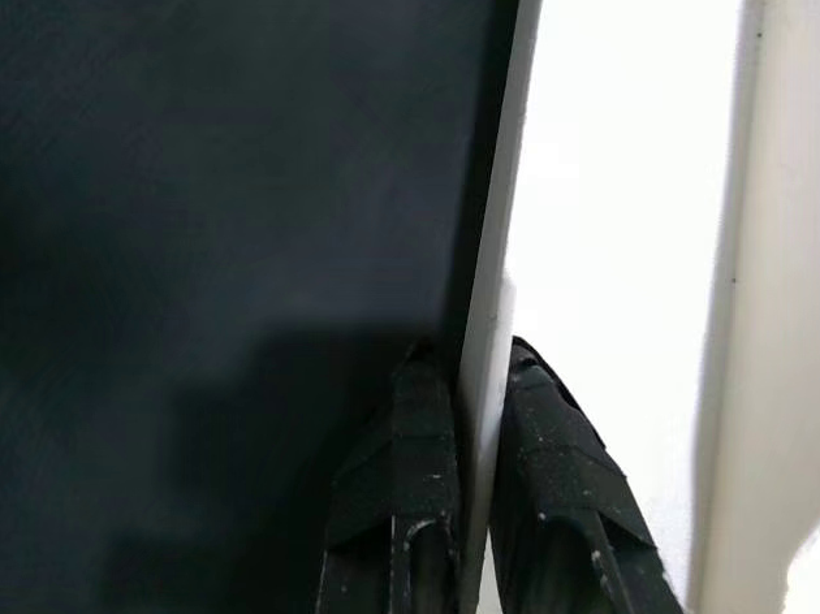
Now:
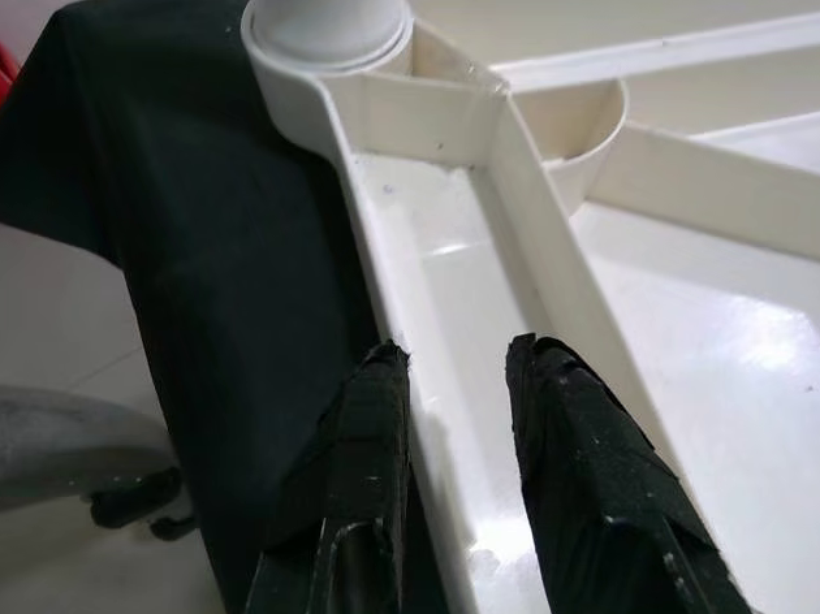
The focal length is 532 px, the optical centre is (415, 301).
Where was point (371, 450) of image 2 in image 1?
on the gripper
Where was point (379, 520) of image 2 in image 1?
on the gripper
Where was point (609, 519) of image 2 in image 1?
on the gripper
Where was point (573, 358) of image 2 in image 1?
on the gripper
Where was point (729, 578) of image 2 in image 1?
on the gripper
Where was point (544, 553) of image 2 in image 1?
on the gripper
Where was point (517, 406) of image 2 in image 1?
on the gripper
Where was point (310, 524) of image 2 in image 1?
on the gripper
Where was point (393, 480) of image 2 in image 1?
on the gripper
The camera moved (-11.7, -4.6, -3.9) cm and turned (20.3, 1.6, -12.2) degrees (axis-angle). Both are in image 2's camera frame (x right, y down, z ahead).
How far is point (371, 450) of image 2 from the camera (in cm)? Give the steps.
Match in image 1: it moves with the camera, so can't triangulate
Depth ≈ 6.9 cm
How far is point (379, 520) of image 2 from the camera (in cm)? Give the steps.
Match in image 1: it moves with the camera, so can't triangulate
Depth ≈ 6.0 cm
